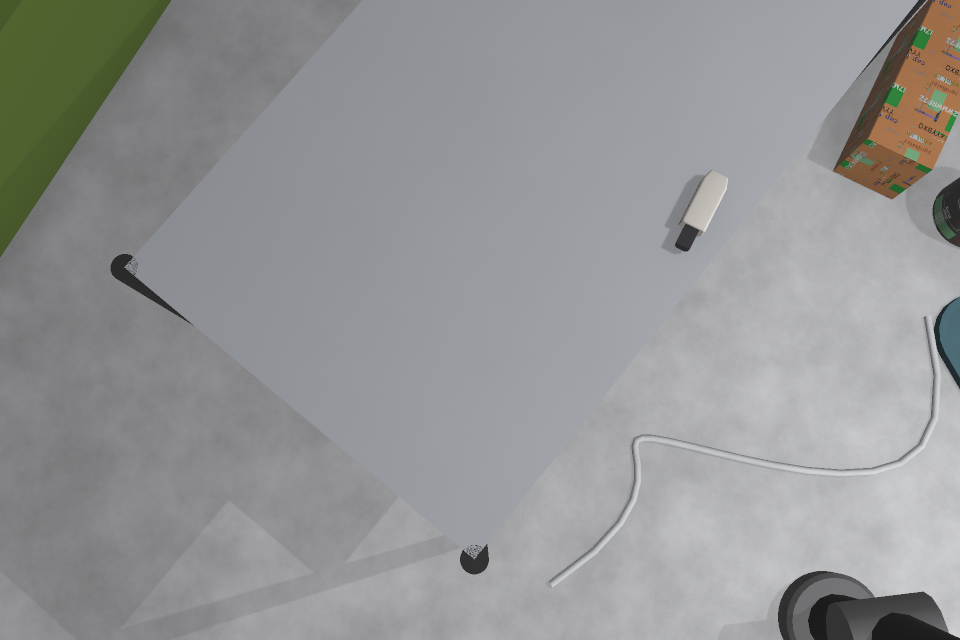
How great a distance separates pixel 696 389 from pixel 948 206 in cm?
28.7

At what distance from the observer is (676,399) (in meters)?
0.964

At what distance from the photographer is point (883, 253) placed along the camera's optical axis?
3.241ft

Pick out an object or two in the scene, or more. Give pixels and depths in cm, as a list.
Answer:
- box (908,105): 91.5 cm

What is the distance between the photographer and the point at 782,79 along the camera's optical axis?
57.4 cm

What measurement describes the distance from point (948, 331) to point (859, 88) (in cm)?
25.2

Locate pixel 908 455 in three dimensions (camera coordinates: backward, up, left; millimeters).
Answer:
(-948, -124, -394)

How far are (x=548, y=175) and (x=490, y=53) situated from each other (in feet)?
0.255

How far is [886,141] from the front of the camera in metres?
0.909

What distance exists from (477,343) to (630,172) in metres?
0.126

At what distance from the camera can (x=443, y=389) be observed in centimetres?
54.4

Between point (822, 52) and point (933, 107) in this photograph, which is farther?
point (933, 107)

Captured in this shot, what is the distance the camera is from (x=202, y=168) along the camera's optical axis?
1005 mm

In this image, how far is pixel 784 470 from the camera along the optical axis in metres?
0.949

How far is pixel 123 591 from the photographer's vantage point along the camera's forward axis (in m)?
0.936

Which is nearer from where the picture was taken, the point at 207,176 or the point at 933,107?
the point at 207,176

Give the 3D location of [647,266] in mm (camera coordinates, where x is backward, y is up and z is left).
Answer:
(-556, 29, -90)

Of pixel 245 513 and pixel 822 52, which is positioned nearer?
pixel 822 52
